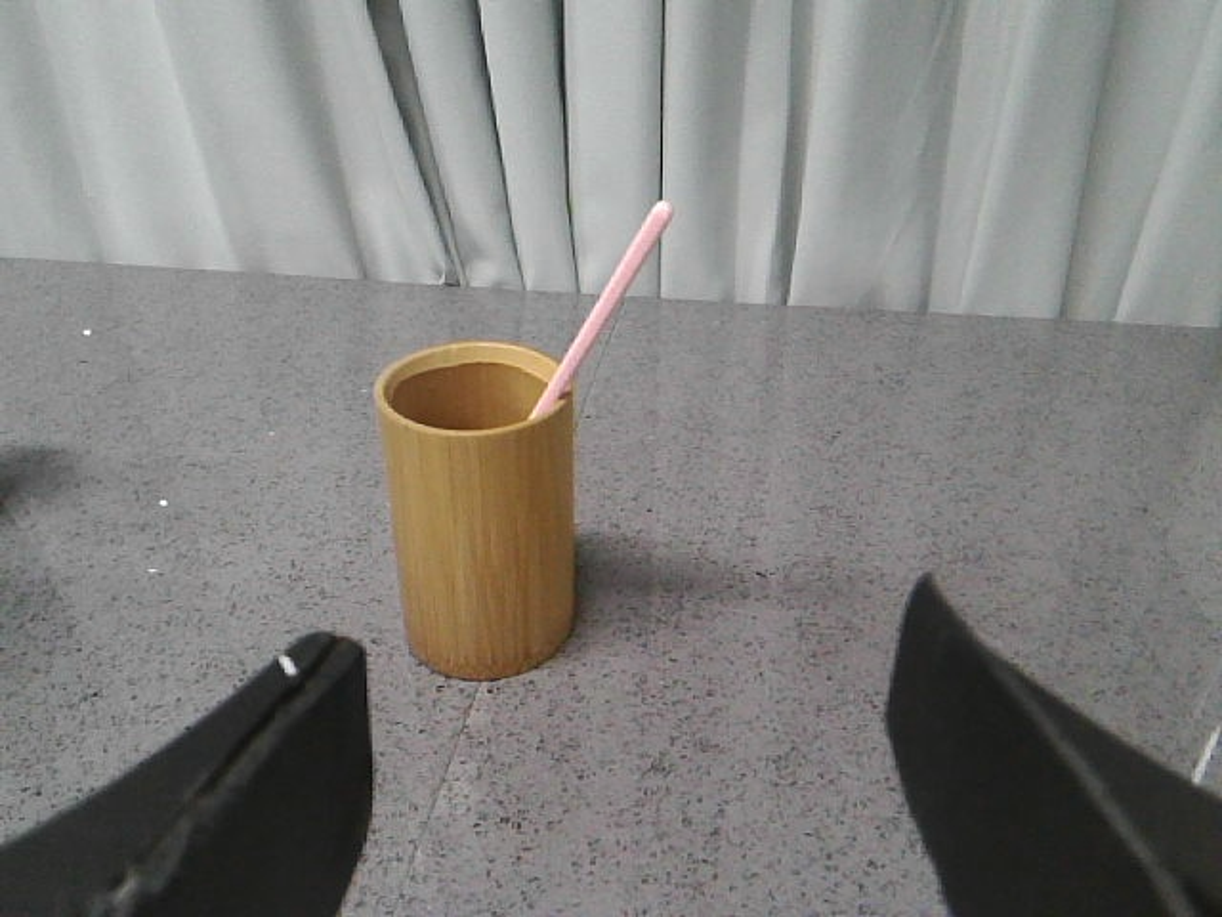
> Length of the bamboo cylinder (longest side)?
15.0 cm.
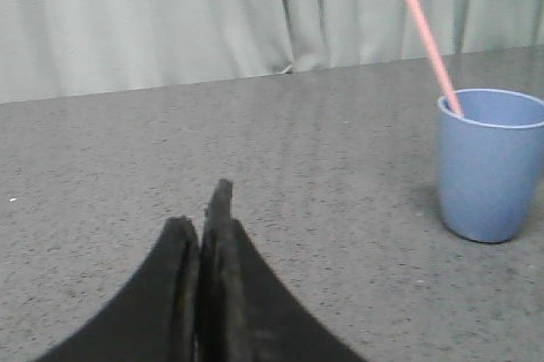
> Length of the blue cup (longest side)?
11.9 cm.
